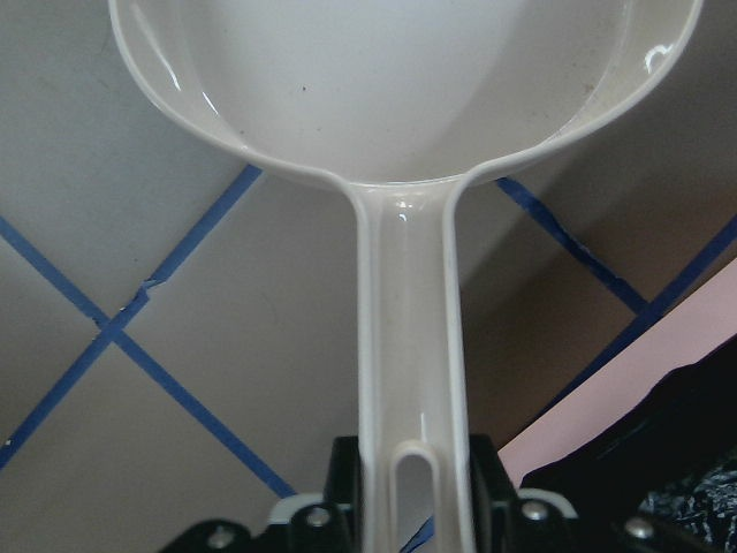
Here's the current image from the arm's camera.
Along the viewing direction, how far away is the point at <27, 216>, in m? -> Measured from the camera, the point at <27, 216> is 0.337 meters away.
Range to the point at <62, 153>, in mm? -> Looking through the camera, the point at <62, 153> is about 331 millimeters away.
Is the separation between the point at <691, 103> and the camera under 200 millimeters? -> nope
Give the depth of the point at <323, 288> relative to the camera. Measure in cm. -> The point at <323, 288> appears at a camera distance of 32.3 centimeters.
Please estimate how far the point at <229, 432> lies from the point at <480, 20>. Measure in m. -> The Euclidean distance from the point at <229, 432> to the point at <480, 20> measures 0.268 meters.
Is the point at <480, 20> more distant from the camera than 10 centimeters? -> yep
